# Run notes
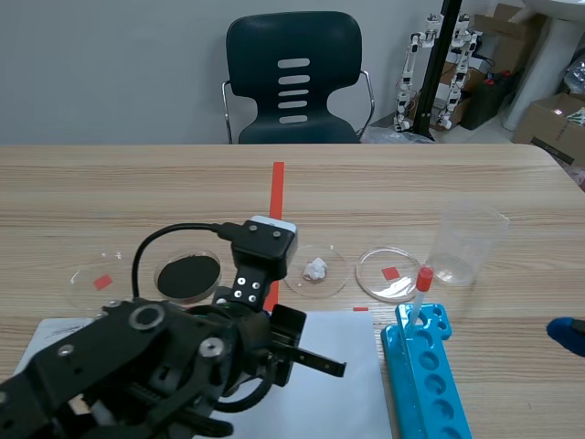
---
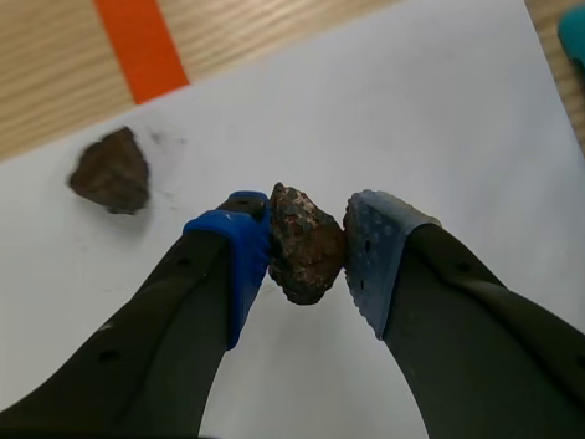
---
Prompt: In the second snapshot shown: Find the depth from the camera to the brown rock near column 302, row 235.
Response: Roughly 5.5 inches.

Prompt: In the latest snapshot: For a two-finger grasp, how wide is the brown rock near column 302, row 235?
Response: Roughly 0.9 inches.

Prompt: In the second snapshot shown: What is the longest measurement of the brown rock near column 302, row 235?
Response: Roughly 1.3 inches.

